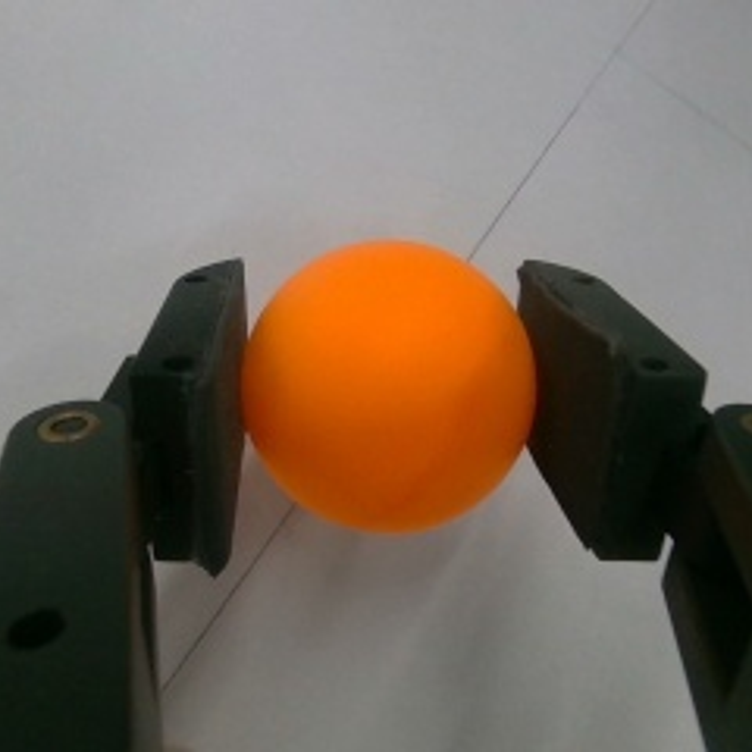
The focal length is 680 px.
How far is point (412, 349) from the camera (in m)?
0.079
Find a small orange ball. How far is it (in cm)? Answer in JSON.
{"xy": [390, 383], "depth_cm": 7.9}
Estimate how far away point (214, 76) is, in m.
0.148
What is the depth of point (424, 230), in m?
0.147
